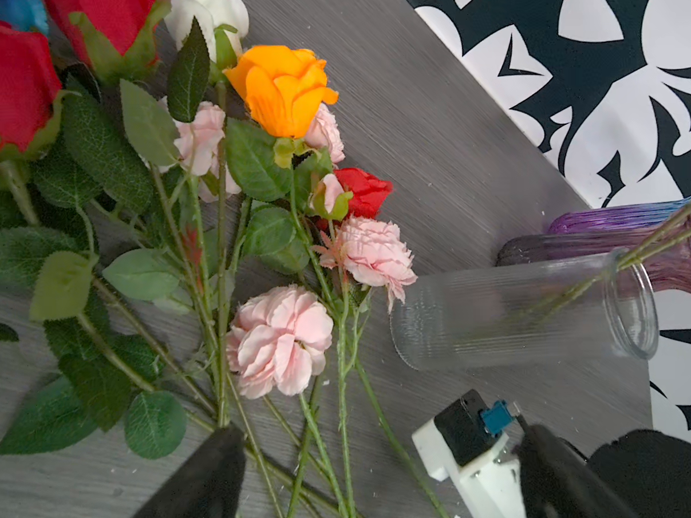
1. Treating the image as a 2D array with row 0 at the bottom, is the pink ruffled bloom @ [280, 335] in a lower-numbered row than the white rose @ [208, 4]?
Yes.
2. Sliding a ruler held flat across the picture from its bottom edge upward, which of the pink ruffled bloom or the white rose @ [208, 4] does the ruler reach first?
The pink ruffled bloom.
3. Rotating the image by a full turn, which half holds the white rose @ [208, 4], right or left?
Left.
